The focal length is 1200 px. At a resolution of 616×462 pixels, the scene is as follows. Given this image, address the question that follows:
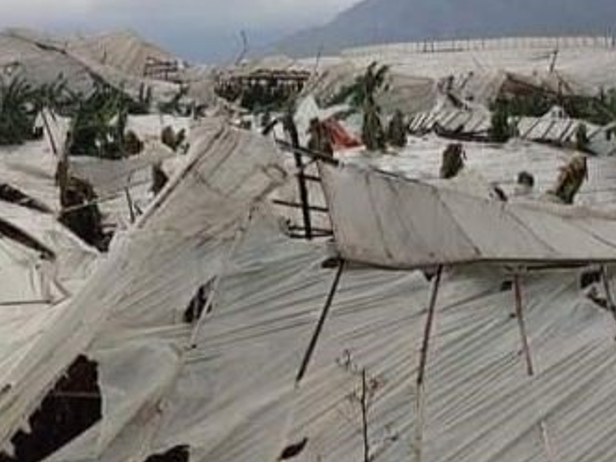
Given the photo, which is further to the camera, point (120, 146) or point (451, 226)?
point (120, 146)

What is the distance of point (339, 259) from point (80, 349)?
1171 millimetres

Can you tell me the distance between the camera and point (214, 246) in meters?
4.94

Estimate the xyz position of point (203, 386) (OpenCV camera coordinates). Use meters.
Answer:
(-0.42, 0.62, 4.78)

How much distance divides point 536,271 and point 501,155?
995cm

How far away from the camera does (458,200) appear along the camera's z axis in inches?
220

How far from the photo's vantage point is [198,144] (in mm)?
5215

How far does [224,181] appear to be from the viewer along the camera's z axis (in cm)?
509

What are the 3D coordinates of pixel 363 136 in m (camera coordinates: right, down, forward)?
(0.80, -1.35, 17.50)

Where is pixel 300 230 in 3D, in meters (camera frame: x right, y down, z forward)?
(-0.03, 0.00, 5.25)

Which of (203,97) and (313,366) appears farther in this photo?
(203,97)

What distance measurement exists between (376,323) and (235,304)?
0.64 m

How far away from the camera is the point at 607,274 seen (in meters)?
5.86

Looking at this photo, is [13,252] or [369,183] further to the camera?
[13,252]

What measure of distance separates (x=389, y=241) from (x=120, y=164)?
29.8ft

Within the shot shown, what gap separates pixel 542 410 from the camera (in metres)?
5.38

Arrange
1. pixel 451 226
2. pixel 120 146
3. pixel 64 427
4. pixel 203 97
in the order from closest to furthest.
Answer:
pixel 64 427 → pixel 451 226 → pixel 120 146 → pixel 203 97

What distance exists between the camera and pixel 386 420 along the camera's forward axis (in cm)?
502

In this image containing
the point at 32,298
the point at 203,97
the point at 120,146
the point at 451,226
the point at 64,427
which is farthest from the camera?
the point at 203,97

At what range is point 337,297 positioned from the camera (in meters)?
5.09

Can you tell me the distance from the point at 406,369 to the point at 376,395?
0.20 meters

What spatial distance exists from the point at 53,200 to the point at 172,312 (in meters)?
7.34

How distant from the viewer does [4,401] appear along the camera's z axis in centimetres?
456
